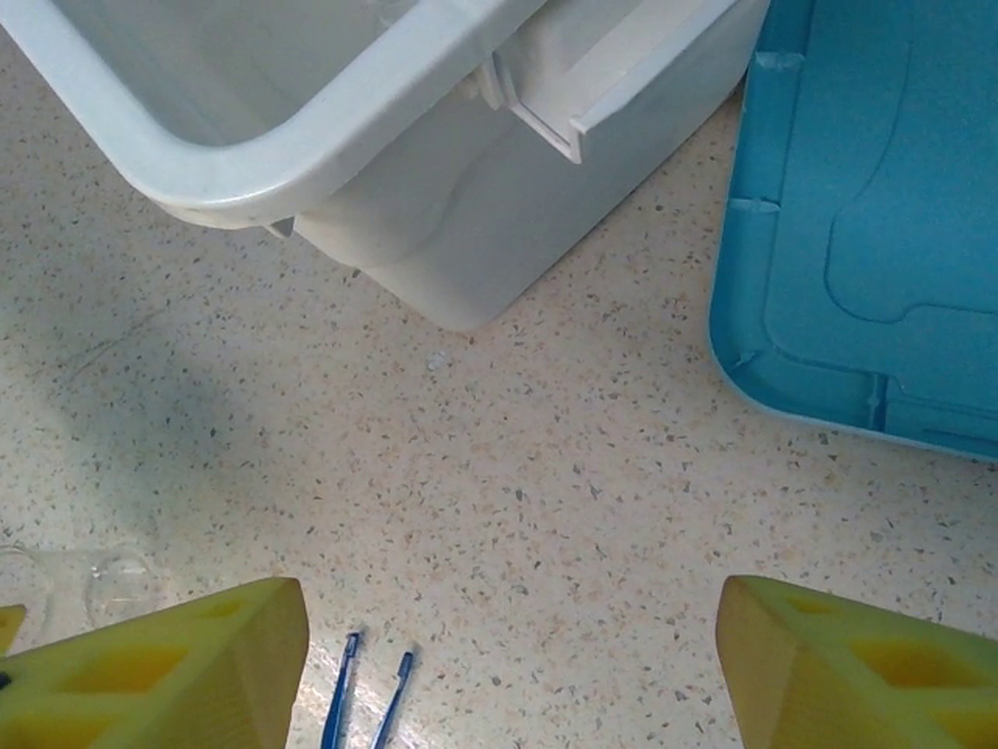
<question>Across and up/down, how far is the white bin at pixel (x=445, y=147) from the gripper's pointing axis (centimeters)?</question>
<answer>Left 1.5 centimeters; up 5.8 centimeters.</answer>
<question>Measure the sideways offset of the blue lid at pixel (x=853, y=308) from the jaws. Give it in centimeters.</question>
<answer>Right 13.9 centimeters.</answer>
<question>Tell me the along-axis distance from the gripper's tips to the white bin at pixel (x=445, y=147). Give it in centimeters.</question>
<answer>Roughly 8.7 centimeters.</answer>
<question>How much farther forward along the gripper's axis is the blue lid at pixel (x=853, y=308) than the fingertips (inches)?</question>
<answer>Roughly 6.4 inches.</answer>
